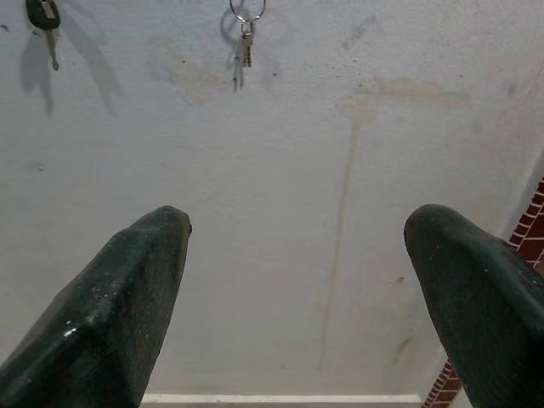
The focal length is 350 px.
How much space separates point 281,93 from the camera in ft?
1.566

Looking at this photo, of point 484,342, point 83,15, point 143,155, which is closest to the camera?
point 484,342

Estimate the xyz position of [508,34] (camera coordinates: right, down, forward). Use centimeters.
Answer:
(31.4, -21.1, 44.8)

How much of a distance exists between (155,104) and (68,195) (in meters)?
0.212

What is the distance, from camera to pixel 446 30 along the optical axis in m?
0.444

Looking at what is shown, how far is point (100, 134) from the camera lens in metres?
0.496

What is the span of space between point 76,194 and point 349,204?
1.439 ft

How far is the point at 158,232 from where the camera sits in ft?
0.261

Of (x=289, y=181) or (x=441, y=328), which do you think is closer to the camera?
(x=441, y=328)

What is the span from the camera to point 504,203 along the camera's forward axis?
58.3 cm

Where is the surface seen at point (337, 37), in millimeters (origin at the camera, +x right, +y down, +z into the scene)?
(90, -205, 444)

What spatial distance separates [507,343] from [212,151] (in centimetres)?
48.1

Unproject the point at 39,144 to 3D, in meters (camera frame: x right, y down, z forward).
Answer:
(-0.331, -0.076, 0.500)

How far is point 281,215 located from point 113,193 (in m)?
0.272

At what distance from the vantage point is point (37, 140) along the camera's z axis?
497 mm

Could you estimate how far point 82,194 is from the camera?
1.784ft

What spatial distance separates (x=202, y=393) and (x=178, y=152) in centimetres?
63.6

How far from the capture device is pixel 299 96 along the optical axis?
0.481 m

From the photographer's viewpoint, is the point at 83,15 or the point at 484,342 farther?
the point at 83,15

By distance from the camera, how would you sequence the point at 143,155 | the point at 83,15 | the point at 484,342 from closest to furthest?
the point at 484,342 → the point at 83,15 → the point at 143,155

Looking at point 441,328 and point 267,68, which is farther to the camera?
point 267,68

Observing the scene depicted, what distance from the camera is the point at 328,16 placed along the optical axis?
0.432 m

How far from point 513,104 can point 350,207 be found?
278 mm
